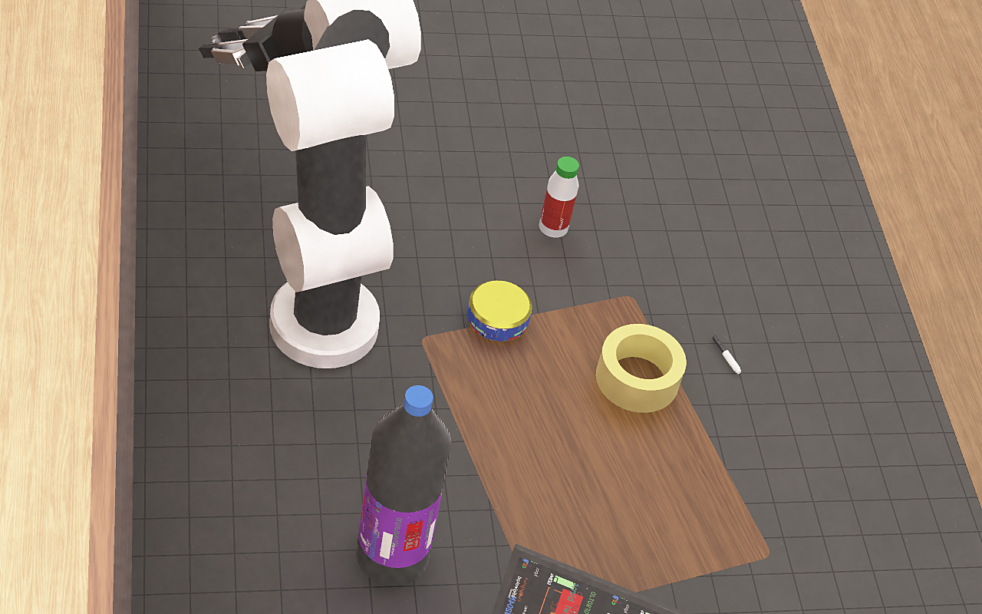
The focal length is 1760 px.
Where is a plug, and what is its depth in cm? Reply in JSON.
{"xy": [727, 355], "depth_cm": 237.9}
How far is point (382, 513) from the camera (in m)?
1.981
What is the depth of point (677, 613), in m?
1.884
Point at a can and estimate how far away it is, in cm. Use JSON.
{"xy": [499, 311], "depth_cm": 234.1}
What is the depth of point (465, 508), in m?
2.170
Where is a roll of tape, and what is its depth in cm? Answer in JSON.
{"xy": [634, 387], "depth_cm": 227.0}
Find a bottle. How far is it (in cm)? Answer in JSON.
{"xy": [403, 490], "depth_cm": 193.6}
